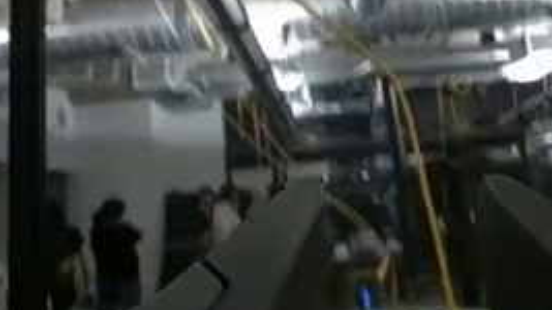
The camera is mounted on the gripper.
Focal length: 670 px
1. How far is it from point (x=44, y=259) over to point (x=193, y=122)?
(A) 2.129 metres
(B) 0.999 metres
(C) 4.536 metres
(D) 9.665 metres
C
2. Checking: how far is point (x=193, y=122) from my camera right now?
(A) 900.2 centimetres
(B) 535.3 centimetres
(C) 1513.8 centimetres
B
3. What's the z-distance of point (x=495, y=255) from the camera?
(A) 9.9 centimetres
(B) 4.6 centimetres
A
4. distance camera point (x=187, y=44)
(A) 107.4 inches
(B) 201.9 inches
B
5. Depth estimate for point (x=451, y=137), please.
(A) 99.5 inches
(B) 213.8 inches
B
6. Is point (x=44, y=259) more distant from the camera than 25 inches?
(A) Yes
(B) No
A
